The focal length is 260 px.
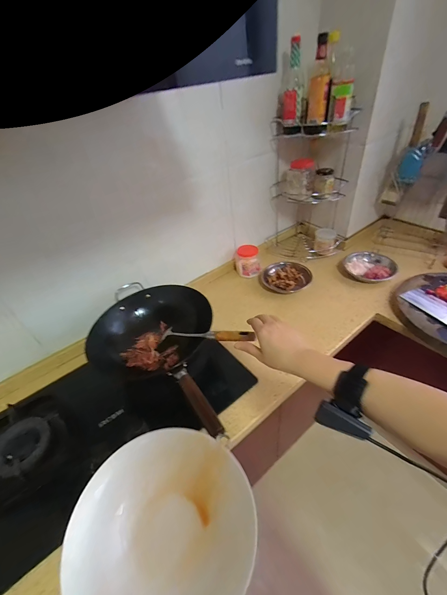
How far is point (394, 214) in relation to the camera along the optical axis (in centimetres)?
128.1

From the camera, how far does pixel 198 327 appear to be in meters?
0.718

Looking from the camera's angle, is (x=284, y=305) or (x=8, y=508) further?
(x=284, y=305)

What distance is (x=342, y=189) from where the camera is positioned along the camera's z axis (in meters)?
1.112

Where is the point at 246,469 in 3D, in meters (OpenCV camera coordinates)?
(0.098, 0.730, 1.109)

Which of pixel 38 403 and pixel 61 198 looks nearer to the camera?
pixel 38 403

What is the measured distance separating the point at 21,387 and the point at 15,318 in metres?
0.227

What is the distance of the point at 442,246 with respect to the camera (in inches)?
45.01

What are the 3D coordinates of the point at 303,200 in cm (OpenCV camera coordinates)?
(32.9, -39.9, 107.8)

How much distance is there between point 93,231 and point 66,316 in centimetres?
30.6

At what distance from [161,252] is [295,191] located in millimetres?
604

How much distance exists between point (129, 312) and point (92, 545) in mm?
642

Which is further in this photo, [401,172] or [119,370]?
[401,172]

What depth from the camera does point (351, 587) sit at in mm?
949

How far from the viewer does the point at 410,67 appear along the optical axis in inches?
36.02

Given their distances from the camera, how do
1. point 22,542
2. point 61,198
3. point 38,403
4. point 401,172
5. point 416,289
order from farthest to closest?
1. point 401,172
2. point 416,289
3. point 61,198
4. point 38,403
5. point 22,542

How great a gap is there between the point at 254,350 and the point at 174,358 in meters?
0.337

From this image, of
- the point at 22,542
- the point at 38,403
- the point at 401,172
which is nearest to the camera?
the point at 22,542

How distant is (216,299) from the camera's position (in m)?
1.029

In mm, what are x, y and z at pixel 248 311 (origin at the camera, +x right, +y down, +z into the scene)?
(93, 51, 982)

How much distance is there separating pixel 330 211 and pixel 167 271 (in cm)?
78.3

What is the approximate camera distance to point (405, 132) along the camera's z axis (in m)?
1.045

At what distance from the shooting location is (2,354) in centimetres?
79.5
